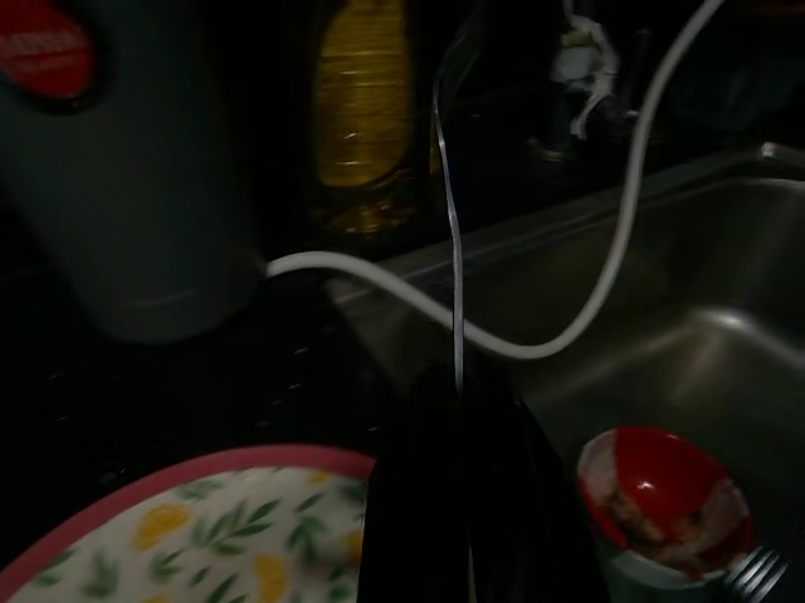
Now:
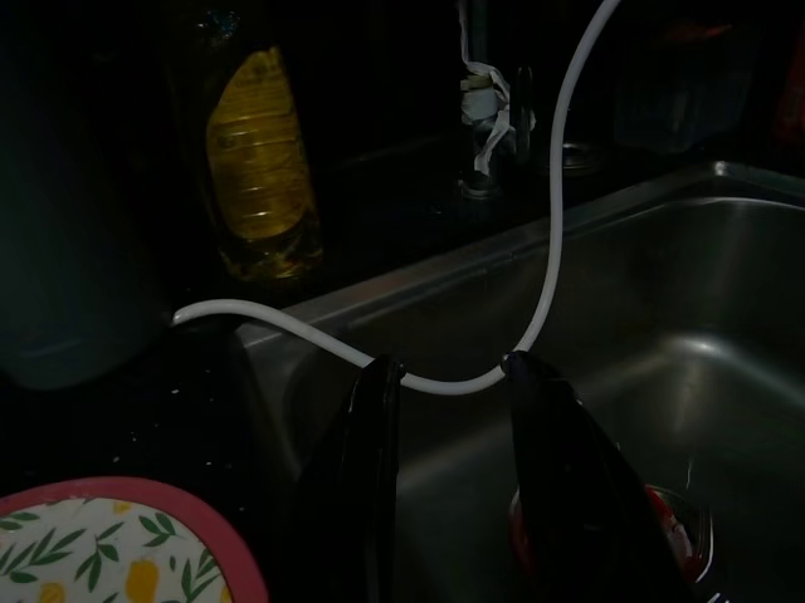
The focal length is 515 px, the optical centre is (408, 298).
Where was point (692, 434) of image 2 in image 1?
[717, 399]
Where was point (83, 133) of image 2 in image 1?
[217, 57]
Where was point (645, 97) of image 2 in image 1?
[711, 70]
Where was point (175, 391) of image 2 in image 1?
[300, 350]
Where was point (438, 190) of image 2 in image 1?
[507, 148]
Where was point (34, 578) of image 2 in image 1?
[241, 550]
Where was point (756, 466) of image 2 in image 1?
[775, 431]
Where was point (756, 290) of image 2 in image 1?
[786, 269]
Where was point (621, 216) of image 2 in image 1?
[682, 190]
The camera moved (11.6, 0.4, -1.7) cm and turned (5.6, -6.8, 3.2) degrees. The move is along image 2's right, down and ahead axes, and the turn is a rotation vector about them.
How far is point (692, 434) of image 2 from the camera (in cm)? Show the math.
In image 1: (717, 399)
Lens distortion: small
Without the rotation = (717, 399) rotated by (-5.6, 6.8, -3.2) degrees = (824, 442)
Disparity in x = 824 - 692 = 132 px
Pixels from centre = 824 - 408 = 416 px
Depth = (focal length * move right - pixels from centre * move ahead) / disparity = (515 * 11.6 - 416 * (-1.7)) / 132 = (5974 - (-707.2)) / 132 = 6681.2 / 132 = 50.6 cm
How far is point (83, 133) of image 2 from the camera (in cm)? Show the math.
In image 1: (217, 57)
Lens distortion: small
Without the rotation = (217, 57) rotated by (-5.6, 6.8, -3.2) degrees = (279, 132)
Disparity in x = 279 - 83 = 196 px
Pixels from centre = 279 - 408 = -129 px
Depth = (focal length * move right - pixels from centre * move ahead) / disparity = (515 * 11.6 - (-129) * (-1.7)) / 196 = (5974 - 219.3) / 196 = 5754.7 / 196 = 29.4 cm
